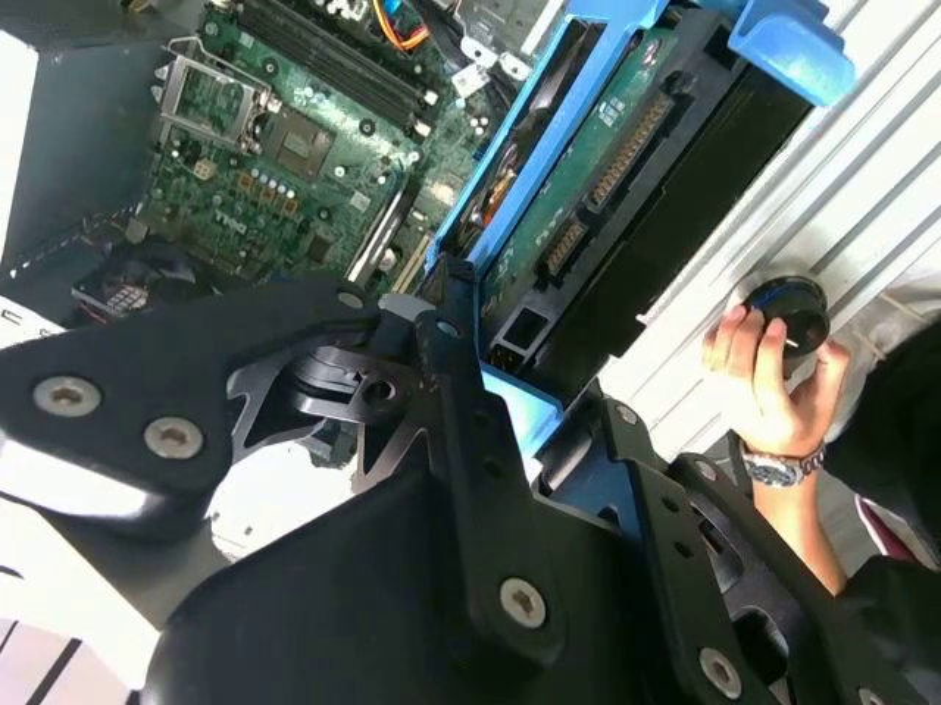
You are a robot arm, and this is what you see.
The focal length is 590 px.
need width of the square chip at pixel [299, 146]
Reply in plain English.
Measured across, the square chip at pixel [299, 146] comes to 1.7in.
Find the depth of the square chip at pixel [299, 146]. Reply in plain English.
The distance from the camera to the square chip at pixel [299, 146] is 16.6in.
